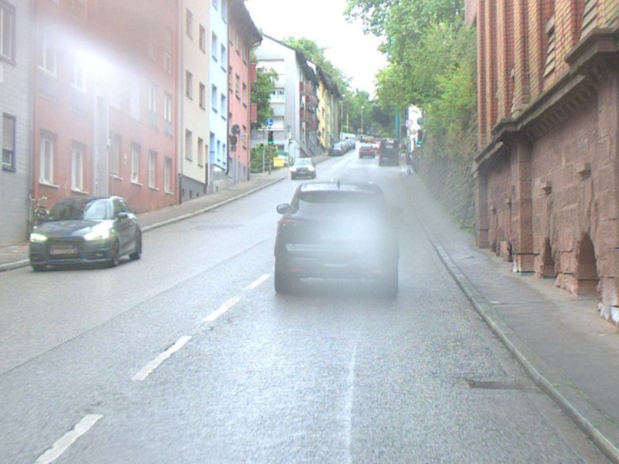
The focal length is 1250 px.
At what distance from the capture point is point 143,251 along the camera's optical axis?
2784 cm

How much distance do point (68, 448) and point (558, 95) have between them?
1099cm

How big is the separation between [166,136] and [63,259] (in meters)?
29.4

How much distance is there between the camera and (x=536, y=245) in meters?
21.0

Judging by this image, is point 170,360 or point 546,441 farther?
point 170,360

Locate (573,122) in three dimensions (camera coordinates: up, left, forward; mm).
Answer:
(1454, -3649, 17229)

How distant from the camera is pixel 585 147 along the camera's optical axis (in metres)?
16.3

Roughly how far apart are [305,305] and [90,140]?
24.1m

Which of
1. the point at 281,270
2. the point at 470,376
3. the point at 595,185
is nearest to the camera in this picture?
the point at 470,376

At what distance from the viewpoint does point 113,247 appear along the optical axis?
24.9 metres

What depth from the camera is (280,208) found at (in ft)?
57.1

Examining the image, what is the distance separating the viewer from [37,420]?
835 cm

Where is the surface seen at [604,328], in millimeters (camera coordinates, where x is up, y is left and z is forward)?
(-960, -3094, 13088)

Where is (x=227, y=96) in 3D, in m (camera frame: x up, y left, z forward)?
(7.60, 4.83, 73.25)

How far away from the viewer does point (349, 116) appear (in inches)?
682

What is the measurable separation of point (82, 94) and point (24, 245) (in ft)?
27.8

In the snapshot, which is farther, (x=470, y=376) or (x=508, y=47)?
(x=508, y=47)

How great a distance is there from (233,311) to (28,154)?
63.3 feet

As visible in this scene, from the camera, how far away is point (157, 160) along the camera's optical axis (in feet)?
172

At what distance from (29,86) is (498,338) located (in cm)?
2266

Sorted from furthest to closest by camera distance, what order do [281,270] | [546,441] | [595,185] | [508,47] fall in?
[508,47], [281,270], [595,185], [546,441]

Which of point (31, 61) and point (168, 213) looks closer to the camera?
point (31, 61)

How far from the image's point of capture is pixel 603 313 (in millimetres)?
14324
